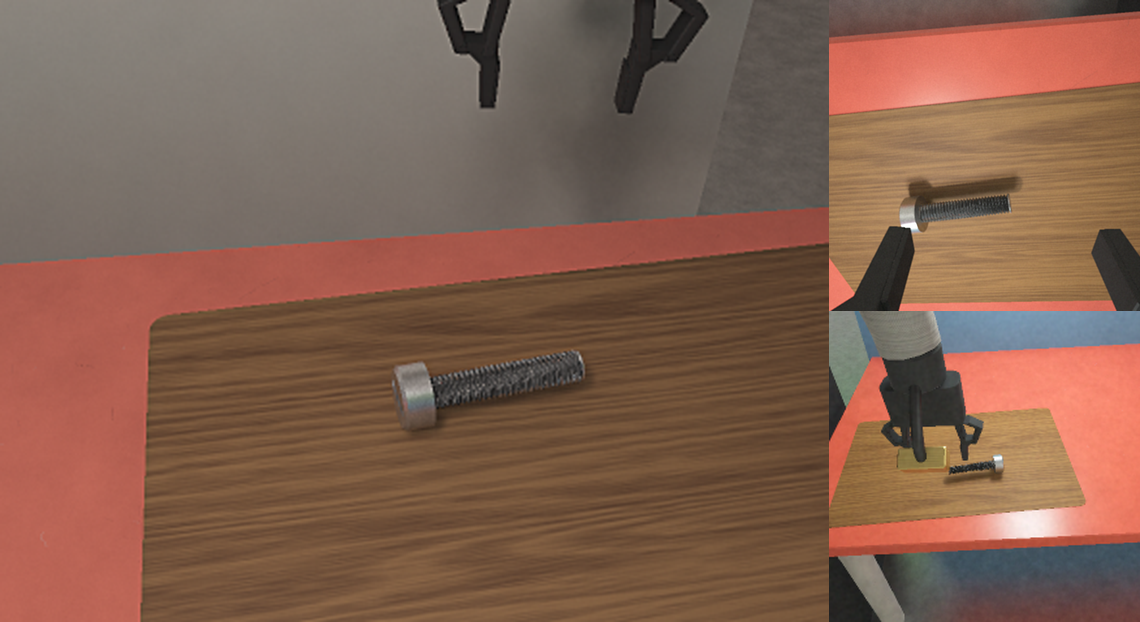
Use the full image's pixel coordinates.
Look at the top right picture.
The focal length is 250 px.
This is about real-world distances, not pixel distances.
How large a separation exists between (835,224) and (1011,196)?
22.0 cm

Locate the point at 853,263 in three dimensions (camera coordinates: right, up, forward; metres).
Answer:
(-0.184, -0.151, 0.350)

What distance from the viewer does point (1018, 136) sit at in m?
0.231

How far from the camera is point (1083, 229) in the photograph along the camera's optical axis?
0.966 ft

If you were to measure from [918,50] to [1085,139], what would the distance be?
0.162 m

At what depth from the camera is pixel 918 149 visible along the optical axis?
24.3 centimetres

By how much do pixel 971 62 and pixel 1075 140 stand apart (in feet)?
0.379

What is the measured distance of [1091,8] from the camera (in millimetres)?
984

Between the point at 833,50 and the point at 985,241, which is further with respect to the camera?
the point at 985,241

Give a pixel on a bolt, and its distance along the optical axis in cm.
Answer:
[946, 210], 25.3 cm

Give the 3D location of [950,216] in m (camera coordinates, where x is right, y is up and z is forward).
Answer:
(-0.034, -0.062, 0.253)

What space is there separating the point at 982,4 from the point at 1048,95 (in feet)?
3.126

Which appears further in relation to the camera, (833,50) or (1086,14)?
(1086,14)

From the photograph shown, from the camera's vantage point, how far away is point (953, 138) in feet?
0.772

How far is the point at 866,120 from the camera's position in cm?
22.9

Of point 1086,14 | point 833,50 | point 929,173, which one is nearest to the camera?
point 833,50

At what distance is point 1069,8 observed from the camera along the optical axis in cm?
98.6

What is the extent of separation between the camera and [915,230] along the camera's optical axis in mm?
251
